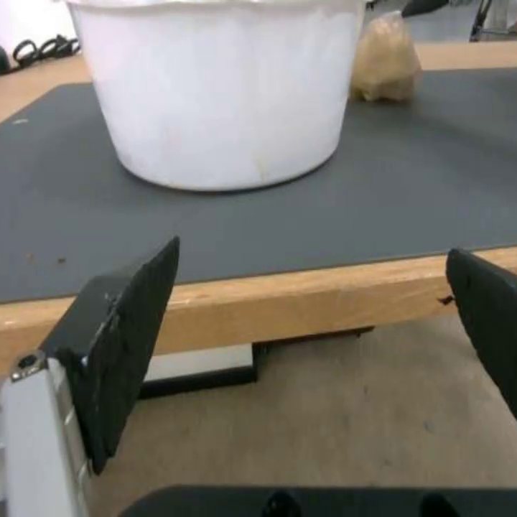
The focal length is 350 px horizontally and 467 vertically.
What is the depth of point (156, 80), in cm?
21.4
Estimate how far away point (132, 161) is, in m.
0.260
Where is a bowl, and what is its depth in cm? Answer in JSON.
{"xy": [220, 87], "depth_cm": 21.6}
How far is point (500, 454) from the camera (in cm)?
98.1
